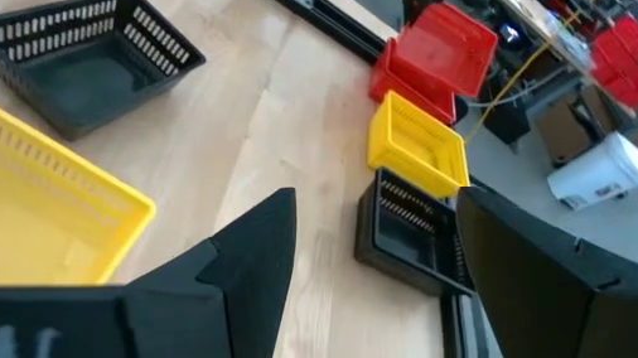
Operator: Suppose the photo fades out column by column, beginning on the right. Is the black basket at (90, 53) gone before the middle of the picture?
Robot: No.
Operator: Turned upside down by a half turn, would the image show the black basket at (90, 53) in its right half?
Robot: Yes.
